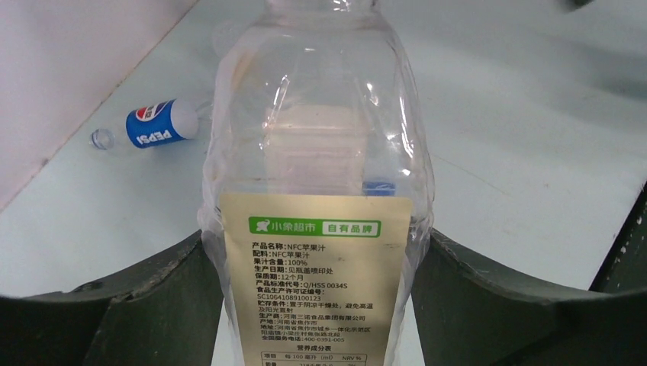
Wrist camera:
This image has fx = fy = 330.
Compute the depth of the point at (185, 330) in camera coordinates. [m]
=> About 0.089 metres from the camera.
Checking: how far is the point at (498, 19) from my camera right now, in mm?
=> 430 millimetres or so.
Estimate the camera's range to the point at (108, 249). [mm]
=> It's roughly 441 millimetres from the lens.
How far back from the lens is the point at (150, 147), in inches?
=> 19.4 inches, roughly.
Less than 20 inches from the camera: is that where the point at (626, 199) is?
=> yes
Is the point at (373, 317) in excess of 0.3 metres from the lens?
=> no
